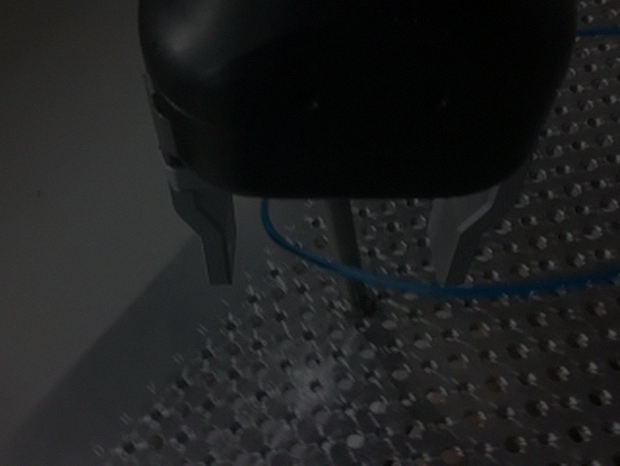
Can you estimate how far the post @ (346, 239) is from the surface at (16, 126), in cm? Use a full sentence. distance from the surface at (16, 126) to the post @ (346, 239) is roughly 31.5 cm
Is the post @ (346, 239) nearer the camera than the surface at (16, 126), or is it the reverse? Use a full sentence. Between the post @ (346, 239) and the surface at (16, 126), the one that comes first in depth is the post @ (346, 239).
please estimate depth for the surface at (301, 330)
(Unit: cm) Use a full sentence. In this image, the depth of the surface at (301, 330) is roughly 31.5 cm.
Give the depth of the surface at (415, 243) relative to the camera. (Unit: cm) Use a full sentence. The surface at (415, 243) appears at a camera distance of 33.2 cm.
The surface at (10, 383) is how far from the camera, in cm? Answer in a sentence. The camera's distance to the surface at (10, 383) comes out to 32.7 cm.
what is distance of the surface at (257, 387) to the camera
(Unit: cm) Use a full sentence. The distance between the lens and the surface at (257, 387) is 30.2 cm.
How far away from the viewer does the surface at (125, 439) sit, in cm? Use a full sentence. The camera is separated from the surface at (125, 439) by 29.9 cm.
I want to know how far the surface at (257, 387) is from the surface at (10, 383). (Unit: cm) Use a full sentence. A straight line from the surface at (257, 387) to the surface at (10, 383) would be 14.5 cm long.
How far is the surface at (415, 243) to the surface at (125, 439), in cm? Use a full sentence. The distance separating the surface at (415, 243) and the surface at (125, 439) is roughly 18.7 cm.
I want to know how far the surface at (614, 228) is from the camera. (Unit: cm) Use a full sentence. Looking through the camera, the surface at (614, 228) is about 31.6 cm away.
